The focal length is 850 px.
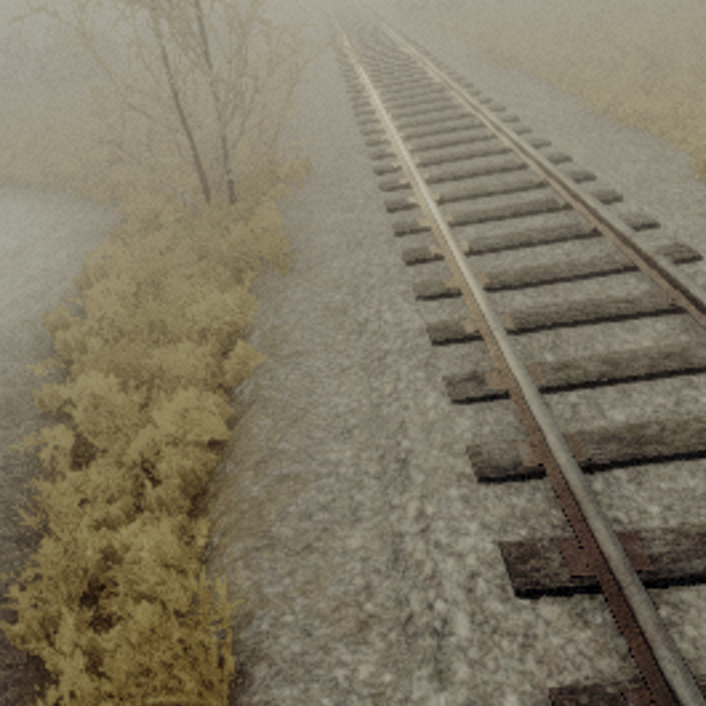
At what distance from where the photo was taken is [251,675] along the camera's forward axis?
178 inches

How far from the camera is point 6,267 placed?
1377 cm

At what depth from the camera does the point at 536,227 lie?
9537 millimetres

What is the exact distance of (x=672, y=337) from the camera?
22.6 feet

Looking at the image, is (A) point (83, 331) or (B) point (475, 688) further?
(A) point (83, 331)

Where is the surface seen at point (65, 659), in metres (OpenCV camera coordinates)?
(-1.73, 1.82, 5.01)

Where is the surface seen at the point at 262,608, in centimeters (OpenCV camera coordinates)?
(-54, 144, 494)

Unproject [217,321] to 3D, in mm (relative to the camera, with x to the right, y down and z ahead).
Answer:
(-1499, -359, 9110)

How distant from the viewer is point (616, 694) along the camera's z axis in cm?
394

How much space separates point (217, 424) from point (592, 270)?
3685 mm

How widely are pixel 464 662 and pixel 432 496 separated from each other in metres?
1.31

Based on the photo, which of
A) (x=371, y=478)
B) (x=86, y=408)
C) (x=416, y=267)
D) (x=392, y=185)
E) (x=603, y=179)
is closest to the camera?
(x=371, y=478)

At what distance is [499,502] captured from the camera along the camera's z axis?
5291 millimetres

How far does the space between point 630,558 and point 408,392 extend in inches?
91.9

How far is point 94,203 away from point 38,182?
3761mm

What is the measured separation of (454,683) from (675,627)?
105 cm

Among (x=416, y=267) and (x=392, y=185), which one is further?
(x=392, y=185)

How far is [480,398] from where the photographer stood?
6.33 metres

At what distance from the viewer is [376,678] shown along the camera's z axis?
4.38 m

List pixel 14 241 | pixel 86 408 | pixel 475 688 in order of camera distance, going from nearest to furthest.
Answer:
pixel 475 688 → pixel 86 408 → pixel 14 241

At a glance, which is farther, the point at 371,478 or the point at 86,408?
the point at 86,408

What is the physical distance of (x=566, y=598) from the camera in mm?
4546

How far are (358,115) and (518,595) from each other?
13882 millimetres
